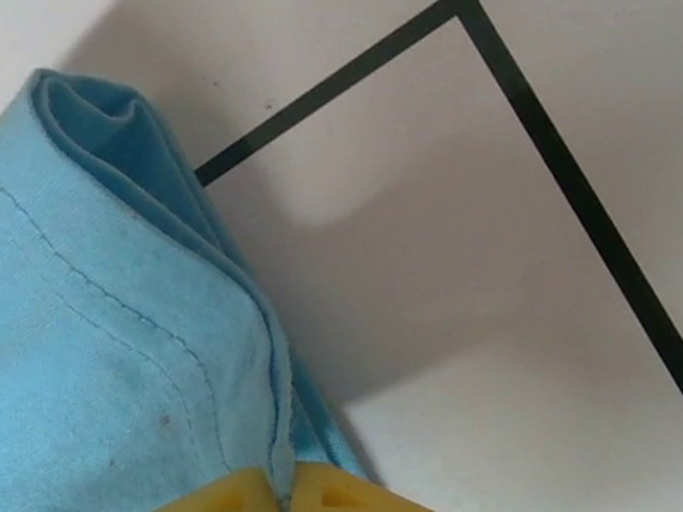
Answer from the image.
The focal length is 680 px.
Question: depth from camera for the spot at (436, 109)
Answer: ~11.5 cm

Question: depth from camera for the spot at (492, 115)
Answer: ~11.2 cm

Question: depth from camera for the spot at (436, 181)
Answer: ~11.6 cm

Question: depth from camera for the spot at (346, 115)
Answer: ~12.0 cm

